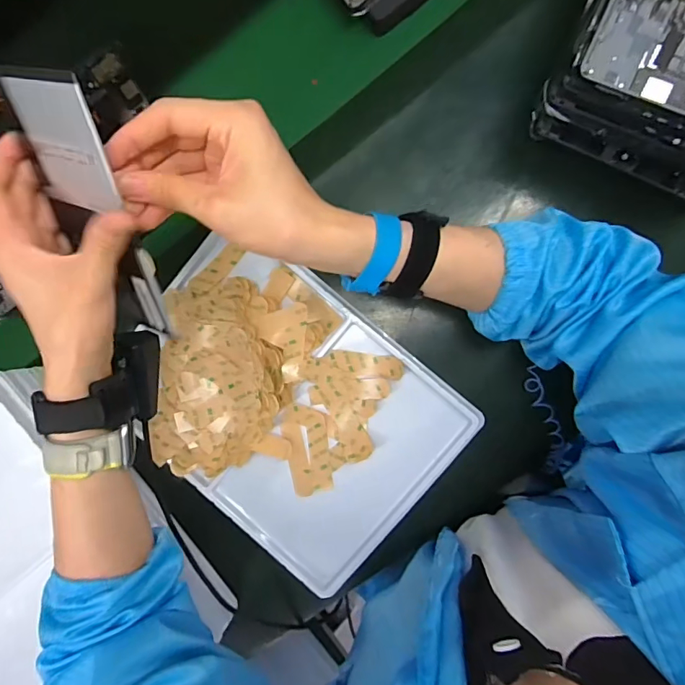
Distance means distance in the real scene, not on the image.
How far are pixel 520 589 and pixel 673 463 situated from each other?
0.349ft

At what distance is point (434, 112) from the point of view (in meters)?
0.453

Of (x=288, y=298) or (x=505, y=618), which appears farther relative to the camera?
(x=288, y=298)

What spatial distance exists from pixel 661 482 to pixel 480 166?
0.324 m

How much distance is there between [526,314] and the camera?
347 millimetres

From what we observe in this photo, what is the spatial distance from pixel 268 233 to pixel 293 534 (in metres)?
0.330

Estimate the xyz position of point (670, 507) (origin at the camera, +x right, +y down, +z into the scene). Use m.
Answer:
(0.167, 0.084, 0.237)

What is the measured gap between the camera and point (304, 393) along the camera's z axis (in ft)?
1.541

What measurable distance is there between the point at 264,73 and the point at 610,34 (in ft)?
1.019

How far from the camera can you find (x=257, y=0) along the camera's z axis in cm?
46.7

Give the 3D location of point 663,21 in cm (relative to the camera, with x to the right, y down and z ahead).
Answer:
(21.7, -21.7, 31.5)

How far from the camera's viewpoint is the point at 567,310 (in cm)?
34.2

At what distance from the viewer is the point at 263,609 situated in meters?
0.487

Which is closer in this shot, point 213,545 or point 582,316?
point 582,316

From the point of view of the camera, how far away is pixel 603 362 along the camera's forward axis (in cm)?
31.8

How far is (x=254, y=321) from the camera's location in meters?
0.450

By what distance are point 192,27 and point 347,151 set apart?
0.203 meters

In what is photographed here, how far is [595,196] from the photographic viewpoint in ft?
1.647

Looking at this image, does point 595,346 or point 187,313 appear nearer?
point 595,346

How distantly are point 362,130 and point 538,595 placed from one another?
0.406 meters

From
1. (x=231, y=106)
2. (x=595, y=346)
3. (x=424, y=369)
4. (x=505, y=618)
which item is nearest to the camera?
(x=505, y=618)

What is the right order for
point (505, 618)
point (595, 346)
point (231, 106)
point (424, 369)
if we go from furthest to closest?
point (424, 369) > point (595, 346) > point (231, 106) > point (505, 618)

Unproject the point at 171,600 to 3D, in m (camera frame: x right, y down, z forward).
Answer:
(-0.138, 0.208, 0.375)
